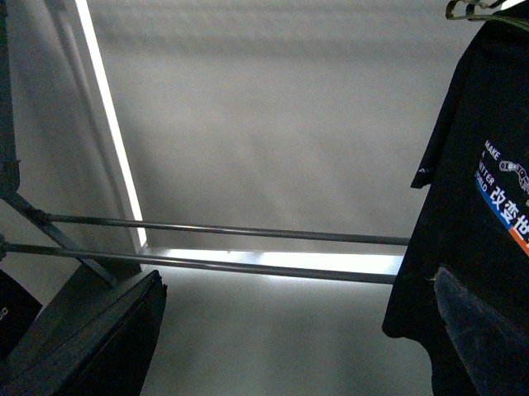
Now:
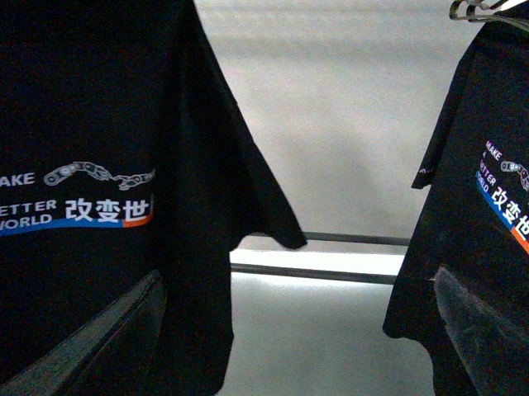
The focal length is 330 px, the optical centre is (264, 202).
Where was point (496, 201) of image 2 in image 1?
[494, 201]
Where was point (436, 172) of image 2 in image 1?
[436, 171]
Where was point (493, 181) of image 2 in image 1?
[491, 180]
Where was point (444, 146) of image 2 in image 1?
[443, 146]
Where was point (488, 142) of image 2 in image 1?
[487, 142]
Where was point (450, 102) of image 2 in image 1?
[449, 102]
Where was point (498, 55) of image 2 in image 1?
[497, 55]
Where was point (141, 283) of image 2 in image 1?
on the gripper
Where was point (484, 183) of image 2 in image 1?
[483, 183]
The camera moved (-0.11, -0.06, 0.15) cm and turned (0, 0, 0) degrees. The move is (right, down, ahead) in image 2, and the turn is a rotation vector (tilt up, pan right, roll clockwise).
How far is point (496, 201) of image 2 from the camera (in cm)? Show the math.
Match in image 1: (494, 201)
Lens distortion: small
Corrected for the turn = (494, 201) rotated by (0, 0, 0) degrees = (494, 201)
Disparity in x = 494 − 496 = -2 px, too small to triangulate
Estimated depth ≈ 55.3 cm
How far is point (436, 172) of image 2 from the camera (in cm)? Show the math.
Match in image 1: (436, 171)
Lens distortion: small
Corrected for the turn = (436, 171) rotated by (0, 0, 0) degrees = (436, 171)
Disparity in y = 171 − 172 = -1 px, too small to triangulate
Estimated depth ≈ 66.7 cm
